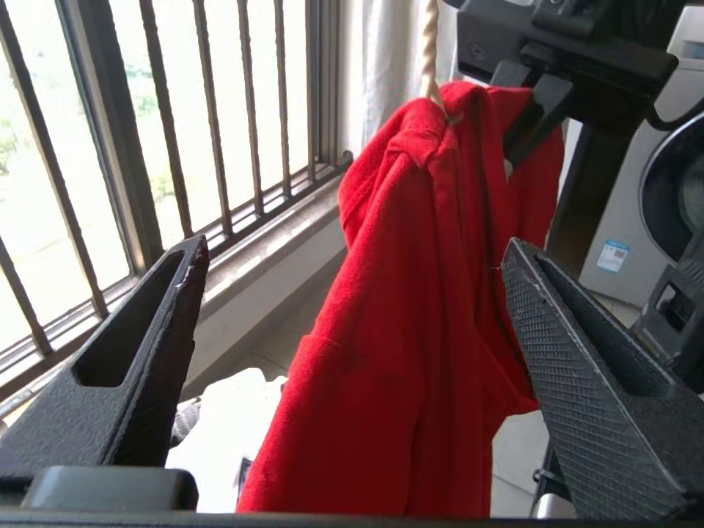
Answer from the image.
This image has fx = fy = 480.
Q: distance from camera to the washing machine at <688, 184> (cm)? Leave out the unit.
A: 131.6
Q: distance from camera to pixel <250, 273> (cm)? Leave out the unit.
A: 119.8
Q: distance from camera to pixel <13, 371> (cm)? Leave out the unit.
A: 81.4
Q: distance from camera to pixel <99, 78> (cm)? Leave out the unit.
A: 80.4
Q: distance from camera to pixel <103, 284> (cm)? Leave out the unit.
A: 101.0
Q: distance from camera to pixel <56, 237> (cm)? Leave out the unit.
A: 85.8
